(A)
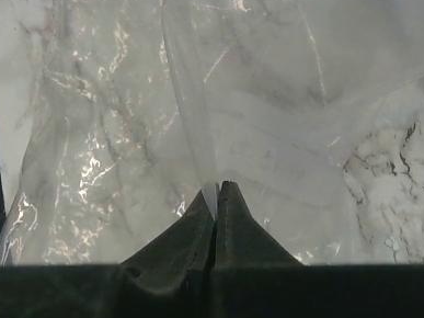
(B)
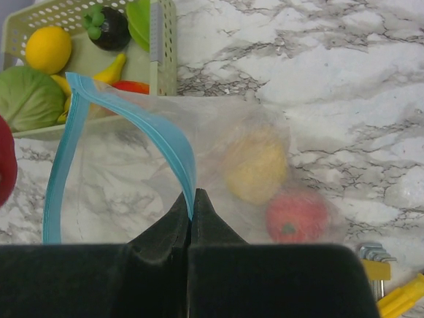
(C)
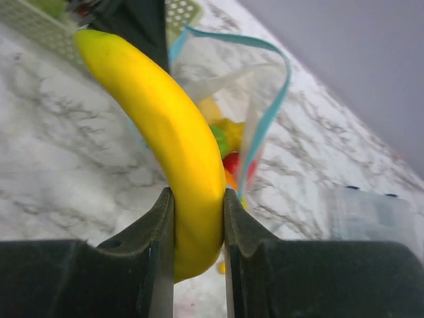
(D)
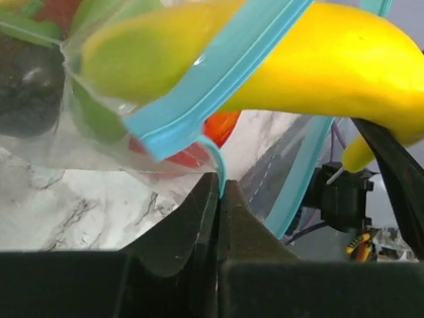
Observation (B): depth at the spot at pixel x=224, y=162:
0.335 m
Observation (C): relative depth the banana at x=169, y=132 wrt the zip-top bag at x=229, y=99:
-0.403 m
